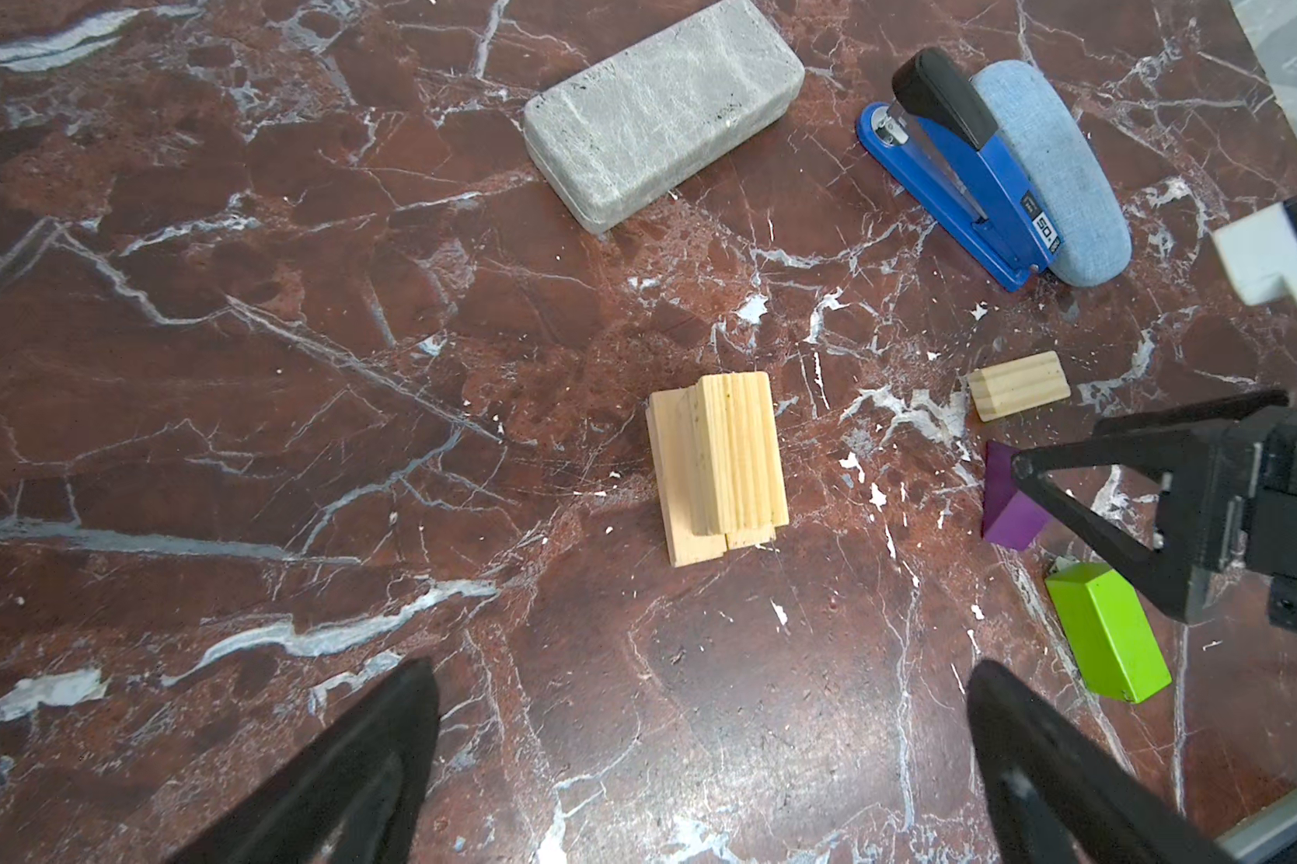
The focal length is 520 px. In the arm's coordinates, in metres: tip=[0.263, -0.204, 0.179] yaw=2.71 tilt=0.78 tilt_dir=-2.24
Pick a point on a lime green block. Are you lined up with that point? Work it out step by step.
Lime green block: at (1117, 655)
Going straight down, the gripper lands at: (622, 615)
Error right in the picture ≈ 0.259 m
Error up in the picture ≈ -0.023 m
Picture right, in the arm's axes = (cos(yaw), sin(yaw)) = (cos(2.71), sin(2.71)) = (-0.908, 0.418)
Picture up, in the arm's axes = (-sin(yaw), cos(yaw)) = (-0.418, -0.908)
Move = error right × picture right + error up × picture up = 0.259 × (-0.908, 0.418) + (-0.023) × (-0.418, -0.908) = (-0.226, 0.129) m
New position = tip + move = (0.263, -0.204) + (-0.226, 0.129) = (0.037, -0.075) m
Length of the move = √((-0.226)² + 0.129²) = 0.260 m
Lined up (within 0.02 m)? 0.260 ≥ 0.02, so no
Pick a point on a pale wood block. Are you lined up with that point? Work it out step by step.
Pale wood block: at (1014, 386)
Going straight down, the gripper lands at: (622, 615)
Error right in the picture ≈ 0.232 m
Error up in the picture ≈ 0.119 m
Picture right, in the arm's axes = (cos(yaw), sin(yaw)) = (cos(2.71), sin(2.71)) = (-0.908, 0.418)
Picture up, in the arm's axes = (-sin(yaw), cos(yaw)) = (-0.418, -0.908)
Move = error right × picture right + error up × picture up = 0.232 × (-0.908, 0.418) + 0.119 × (-0.418, -0.908) = (-0.260, -0.011) m
New position = tip + move = (0.263, -0.204) + (-0.260, -0.011) = (0.003, -0.215) m
Length of the move = √((-0.260)² + (-0.011)²) = 0.260 m
Lined up (within 0.02 m)? 0.260 ≥ 0.02, so no
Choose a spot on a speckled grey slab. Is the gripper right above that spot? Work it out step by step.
Speckled grey slab: at (661, 108)
Going straight down, the gripper lands at: (622, 615)
Error right in the picture ≈ 0.007 m
Error up in the picture ≈ 0.245 m
Picture right, in the arm's axes = (cos(yaw), sin(yaw)) = (cos(2.71), sin(2.71)) = (-0.908, 0.418)
Picture up, in the arm's axes = (-sin(yaw), cos(yaw)) = (-0.418, -0.908)
Move = error right × picture right + error up × picture up = 0.007 × (-0.908, 0.418) + 0.245 × (-0.418, -0.908) = (-0.109, -0.220) m
New position = tip + move = (0.263, -0.204) + (-0.109, -0.220) = (0.154, -0.424) m
Length of the move = √((-0.109)² + (-0.220)²) = 0.246 m
Lined up (within 0.02 m)? 0.246 ≥ 0.02, so no
